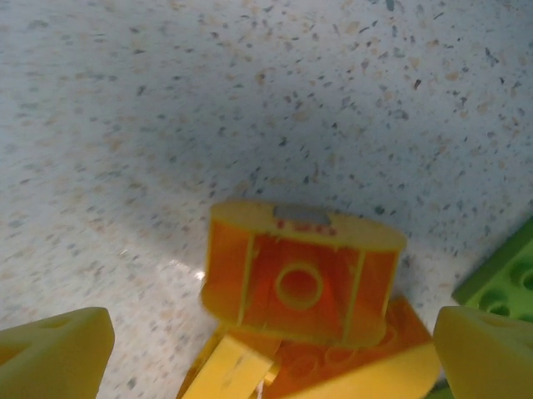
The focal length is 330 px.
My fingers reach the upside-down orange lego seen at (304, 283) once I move 9 millimeters to the right, 9 millimeters up and 7 millimeters forward.
